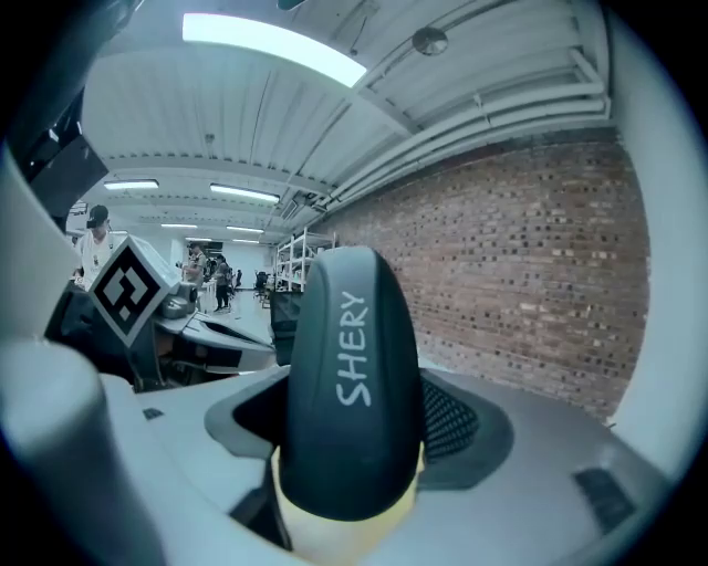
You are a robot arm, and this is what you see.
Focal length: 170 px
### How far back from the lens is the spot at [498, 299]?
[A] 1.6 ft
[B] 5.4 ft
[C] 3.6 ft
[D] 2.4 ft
C

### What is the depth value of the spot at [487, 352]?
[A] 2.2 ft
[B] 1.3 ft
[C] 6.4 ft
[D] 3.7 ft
D

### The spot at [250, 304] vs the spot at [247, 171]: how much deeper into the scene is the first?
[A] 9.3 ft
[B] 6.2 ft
A

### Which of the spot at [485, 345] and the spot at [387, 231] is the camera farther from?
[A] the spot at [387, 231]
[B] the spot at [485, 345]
A

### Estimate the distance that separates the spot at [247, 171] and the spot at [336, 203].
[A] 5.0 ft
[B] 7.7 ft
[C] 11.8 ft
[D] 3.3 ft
A

